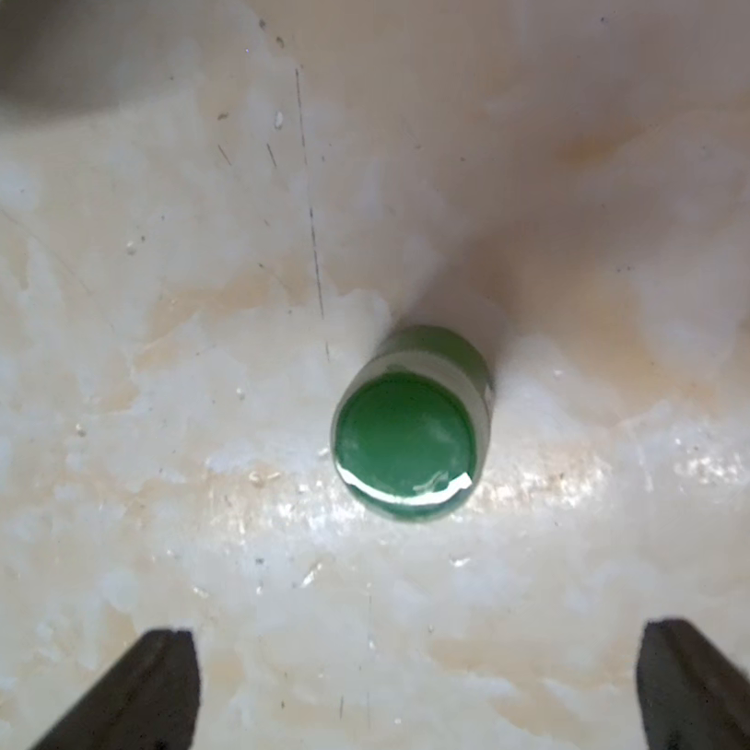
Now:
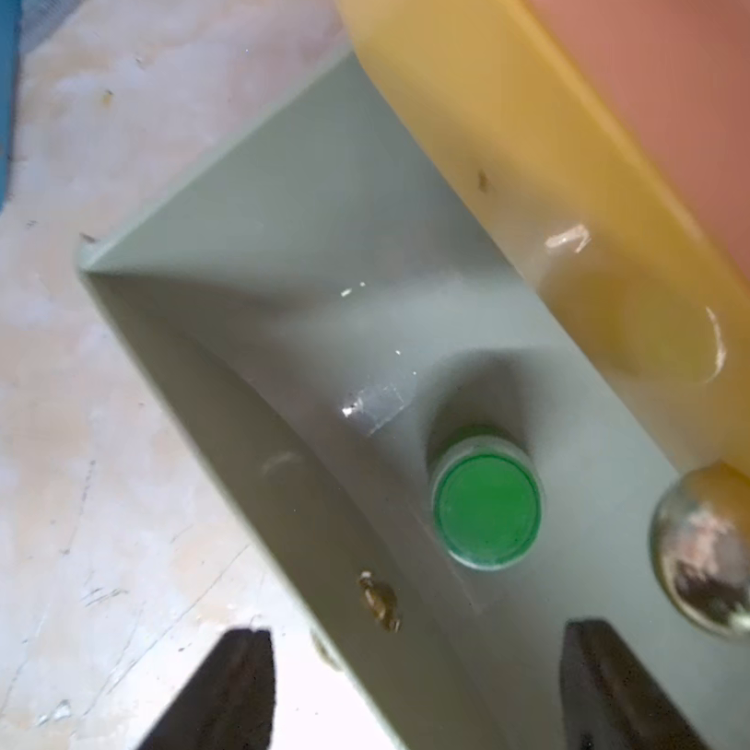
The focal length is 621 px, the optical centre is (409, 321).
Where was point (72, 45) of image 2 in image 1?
out of view
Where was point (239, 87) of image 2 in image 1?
out of view
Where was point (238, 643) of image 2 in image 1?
on the gripper
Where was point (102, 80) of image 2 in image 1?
out of view
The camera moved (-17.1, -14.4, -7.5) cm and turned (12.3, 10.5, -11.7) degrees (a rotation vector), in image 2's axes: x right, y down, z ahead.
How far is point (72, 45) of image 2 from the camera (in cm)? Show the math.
In image 1: out of view, so can't triangulate
Estimated depth ~ 23.8 cm
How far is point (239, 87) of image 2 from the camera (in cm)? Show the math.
In image 1: out of view, so can't triangulate
Estimated depth ~ 23.5 cm
